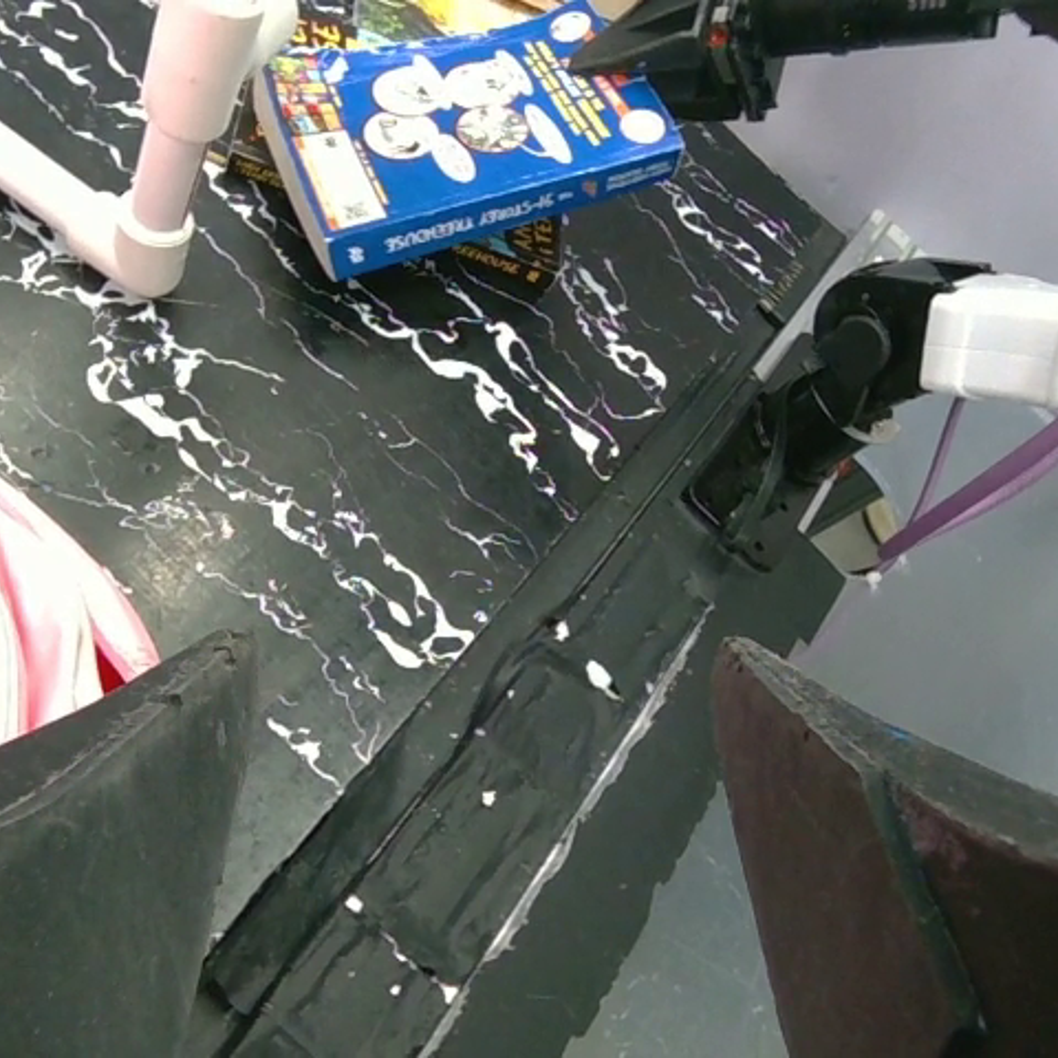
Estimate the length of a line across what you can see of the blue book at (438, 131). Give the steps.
True size ≈ 19.6 cm
Endpoints: (280, 176), (624, 79)
Size in pixels = √((624 − 280)² + (176 − 79)²) = 357 px
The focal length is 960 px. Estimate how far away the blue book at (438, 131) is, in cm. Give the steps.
Distance from the camera = focal length × true size ÷ size in pixels = 960 × 19.6 ÷ 357 = 52.7 cm
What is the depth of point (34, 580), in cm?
32.5
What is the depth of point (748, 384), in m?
0.633
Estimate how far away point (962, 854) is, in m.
0.069
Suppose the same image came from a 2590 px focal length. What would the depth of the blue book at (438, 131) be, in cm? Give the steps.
Distance from the camera = focal length × true size ÷ size in pixels = 2590 × 19.6 ÷ 357 = 142.2 cm
